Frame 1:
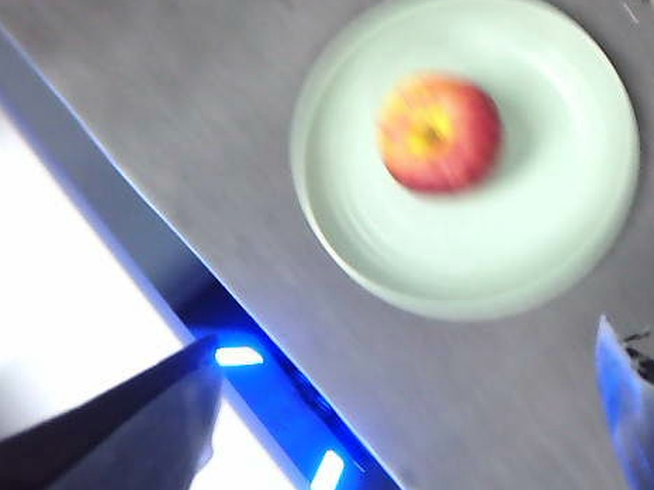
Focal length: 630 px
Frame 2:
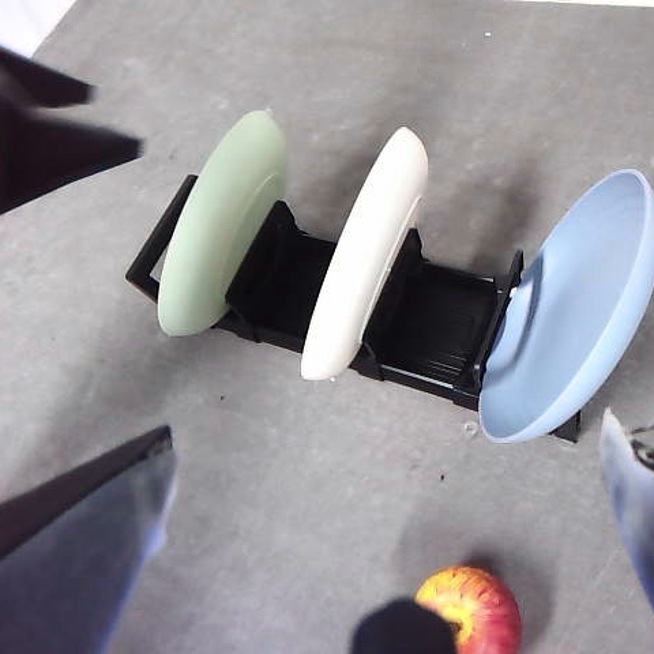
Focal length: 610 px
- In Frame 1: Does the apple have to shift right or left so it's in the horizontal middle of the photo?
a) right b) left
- b) left
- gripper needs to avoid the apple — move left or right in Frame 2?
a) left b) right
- a) left
